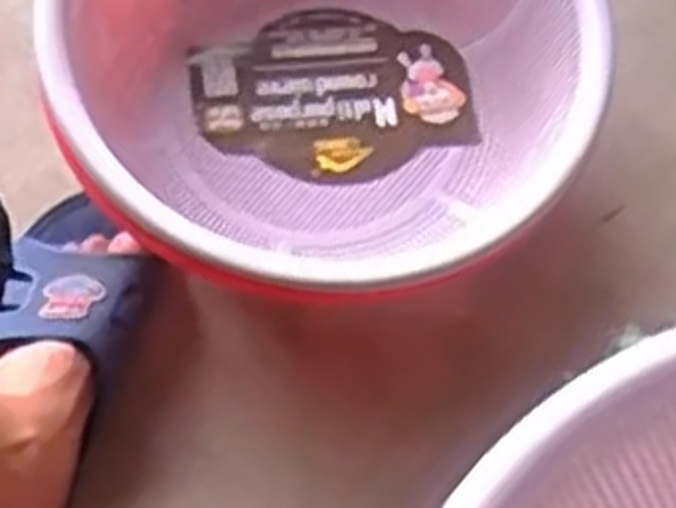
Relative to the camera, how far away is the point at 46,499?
0.710 metres

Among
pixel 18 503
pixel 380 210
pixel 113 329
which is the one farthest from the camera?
pixel 380 210

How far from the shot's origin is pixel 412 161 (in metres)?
0.870

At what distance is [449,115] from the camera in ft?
2.910

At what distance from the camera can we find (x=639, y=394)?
0.516m

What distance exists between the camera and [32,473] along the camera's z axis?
692 millimetres

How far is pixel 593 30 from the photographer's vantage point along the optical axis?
2.592 ft

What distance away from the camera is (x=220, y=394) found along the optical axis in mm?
811

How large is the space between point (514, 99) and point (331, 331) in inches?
7.74

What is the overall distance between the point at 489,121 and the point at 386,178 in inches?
3.21

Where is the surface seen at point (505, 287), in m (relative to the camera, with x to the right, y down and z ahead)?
(0.112, 0.022, 0.879)

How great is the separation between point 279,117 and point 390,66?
8.5 cm

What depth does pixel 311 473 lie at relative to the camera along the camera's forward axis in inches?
31.44

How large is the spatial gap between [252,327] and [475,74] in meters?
0.242

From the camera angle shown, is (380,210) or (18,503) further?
(380,210)

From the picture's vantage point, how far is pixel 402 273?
2.405 ft

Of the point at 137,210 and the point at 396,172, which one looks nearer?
the point at 137,210

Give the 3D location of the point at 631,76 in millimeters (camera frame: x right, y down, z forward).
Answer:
(212, -128, 935)

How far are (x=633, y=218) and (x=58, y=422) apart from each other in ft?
1.346

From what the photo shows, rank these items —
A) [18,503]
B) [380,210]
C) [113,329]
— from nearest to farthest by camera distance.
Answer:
[18,503] < [113,329] < [380,210]

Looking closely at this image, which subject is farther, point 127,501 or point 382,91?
point 382,91

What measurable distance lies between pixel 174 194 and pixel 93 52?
0.110 m

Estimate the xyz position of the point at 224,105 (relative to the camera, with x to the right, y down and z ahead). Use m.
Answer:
(-0.077, -0.100, 0.869)
